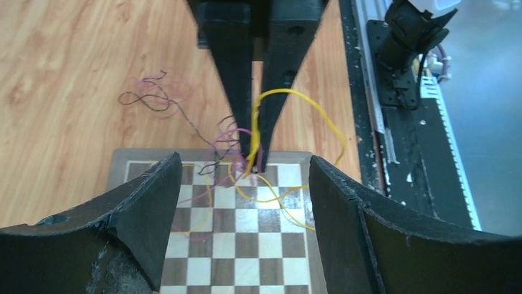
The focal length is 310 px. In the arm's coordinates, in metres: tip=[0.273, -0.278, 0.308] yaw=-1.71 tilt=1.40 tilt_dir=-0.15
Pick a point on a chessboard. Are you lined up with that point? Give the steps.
Chessboard: pixel (242, 252)
Spot straight below the gripper: (239, 245)
Offset right in the picture ≈ 0.004 m
Offset up in the picture ≈ -0.008 m
Picture right, in the arm's axes = (cos(yaw), sin(yaw)) = (cos(-1.71), sin(-1.71)) = (-0.139, -0.990)
Picture up, in the arm's axes = (-sin(yaw), cos(yaw)) = (0.990, -0.139)
Move = offset right × picture right + offset up × picture up = 0.004 × (-0.139, -0.990) + (-0.008) × (0.990, -0.139) = (-0.008, -0.003) m
New position = tip + move = (0.273, -0.278) + (-0.008, -0.003) = (0.265, -0.281) m
Distance to move = √((-0.008)² + (-0.003)²) = 0.009 m
Lined up (within 0.02 m)? 0.009 < 0.02, so yes
